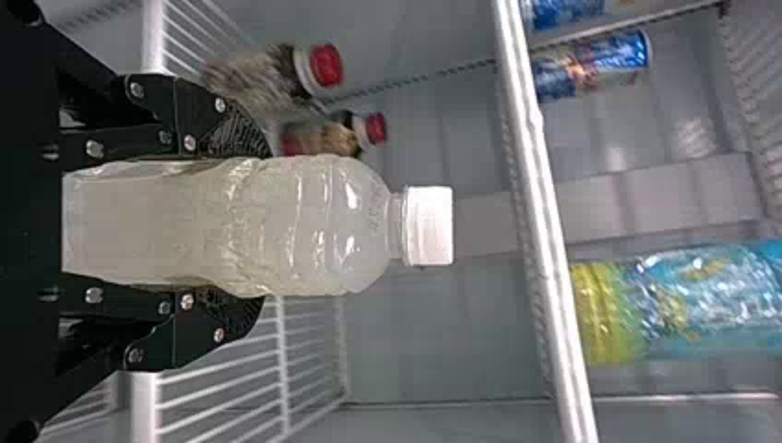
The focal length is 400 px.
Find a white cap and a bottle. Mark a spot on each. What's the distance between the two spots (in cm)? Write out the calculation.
White cap: pixel (426, 207), depth ~ 14.9 cm
Bottle: pixel (288, 226), depth ~ 14.3 cm
Difference across the image ~ 5.0 cm
Depth difference = 14.9 - 14.3 = 0.6 cm
Distance = sqrt(difference across the image**2 + depth difference**2) = sqrt(5.0**2 + 0.6**2) = 5.0 cm
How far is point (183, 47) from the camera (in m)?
0.37
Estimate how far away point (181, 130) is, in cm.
13.3
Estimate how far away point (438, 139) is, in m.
0.62
